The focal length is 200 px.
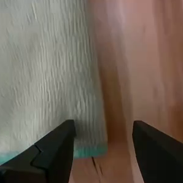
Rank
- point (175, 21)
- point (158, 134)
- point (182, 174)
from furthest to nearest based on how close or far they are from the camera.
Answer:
point (175, 21) > point (158, 134) > point (182, 174)

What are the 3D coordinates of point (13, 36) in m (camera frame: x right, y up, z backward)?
(-0.047, 0.033, -0.121)

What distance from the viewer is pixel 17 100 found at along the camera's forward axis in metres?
0.120

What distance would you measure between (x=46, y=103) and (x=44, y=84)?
0.43 inches

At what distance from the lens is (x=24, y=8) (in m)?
0.120

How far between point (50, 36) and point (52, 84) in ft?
0.093

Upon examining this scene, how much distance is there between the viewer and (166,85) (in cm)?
11.6

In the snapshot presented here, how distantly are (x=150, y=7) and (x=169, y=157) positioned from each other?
86mm

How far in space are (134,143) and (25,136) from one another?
65mm

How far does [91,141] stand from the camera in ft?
0.376

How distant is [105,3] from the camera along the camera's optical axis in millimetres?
117

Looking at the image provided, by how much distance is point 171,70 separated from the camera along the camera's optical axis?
0.115 metres

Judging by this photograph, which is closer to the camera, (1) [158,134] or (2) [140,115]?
(1) [158,134]

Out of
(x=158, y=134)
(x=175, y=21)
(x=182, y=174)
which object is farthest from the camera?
(x=175, y=21)

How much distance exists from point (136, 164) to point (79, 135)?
3.9 cm

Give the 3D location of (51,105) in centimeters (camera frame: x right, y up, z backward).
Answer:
(-2.3, -0.9, -11.6)

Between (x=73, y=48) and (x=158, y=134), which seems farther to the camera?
(x=73, y=48)

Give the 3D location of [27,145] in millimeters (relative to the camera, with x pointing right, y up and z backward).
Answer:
(-39, -33, -119)

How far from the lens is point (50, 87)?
116mm

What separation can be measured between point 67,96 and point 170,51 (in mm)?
65

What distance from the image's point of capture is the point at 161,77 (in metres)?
0.116

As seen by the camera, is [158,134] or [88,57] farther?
[88,57]

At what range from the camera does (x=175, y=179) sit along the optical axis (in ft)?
0.210
